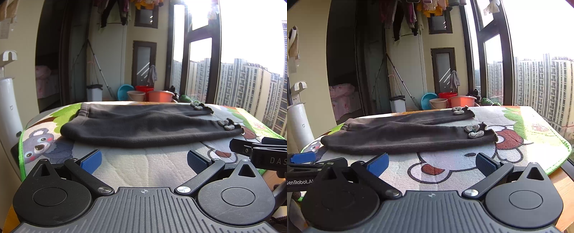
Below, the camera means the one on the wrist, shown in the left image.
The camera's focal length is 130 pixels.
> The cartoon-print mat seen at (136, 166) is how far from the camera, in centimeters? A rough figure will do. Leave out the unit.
19
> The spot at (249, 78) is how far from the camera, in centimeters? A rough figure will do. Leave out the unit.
81
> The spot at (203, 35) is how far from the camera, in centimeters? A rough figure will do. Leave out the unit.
119
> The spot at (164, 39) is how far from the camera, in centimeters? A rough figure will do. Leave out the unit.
218
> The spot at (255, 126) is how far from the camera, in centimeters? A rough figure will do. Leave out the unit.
36
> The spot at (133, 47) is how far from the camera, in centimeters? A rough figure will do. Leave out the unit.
217
